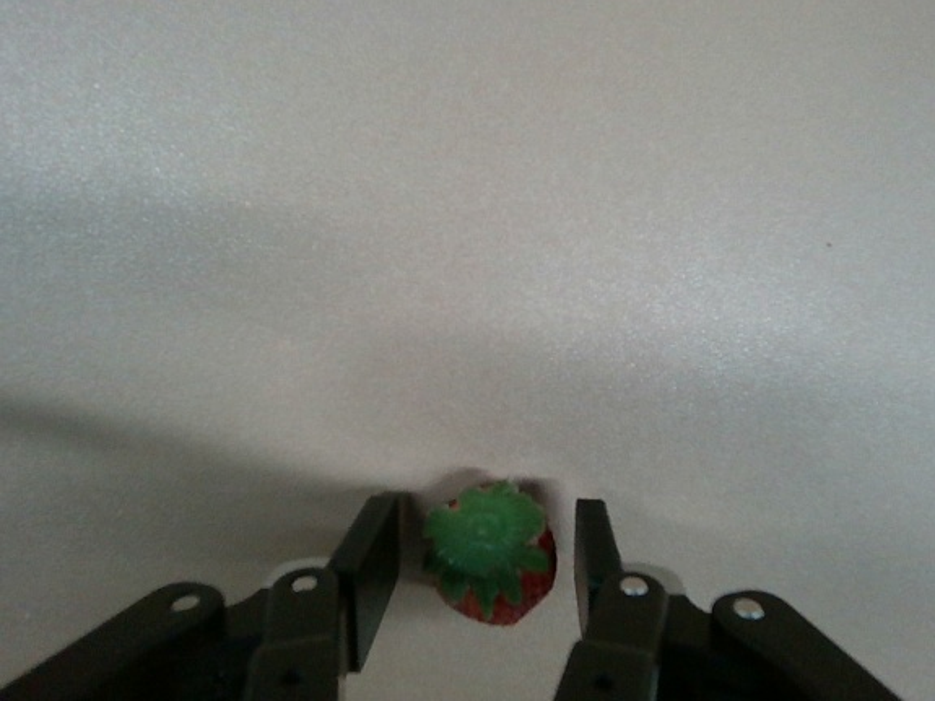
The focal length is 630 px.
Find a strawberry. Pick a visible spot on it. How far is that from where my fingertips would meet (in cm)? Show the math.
Where the fingertips would meet: at (485, 555), depth ~ 16.4 cm
Strawberry: at (493, 547), depth ~ 15.0 cm
Forward = object depth - fingertip depth = 15.0 - 16.4 = -1.4 cm
Right of the fingertips ~ 0.3 cm
Down from the fingertips ~ -0.7 cm
Straight-line distance = sqrt(forward**2 + right**2 + down**2) = sqrt((-1.4)**2 + 0.3**2 + (-0.7)**2) = 1.6 cm
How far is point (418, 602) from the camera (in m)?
0.159
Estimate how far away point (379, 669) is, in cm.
15.8
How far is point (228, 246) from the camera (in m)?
0.146
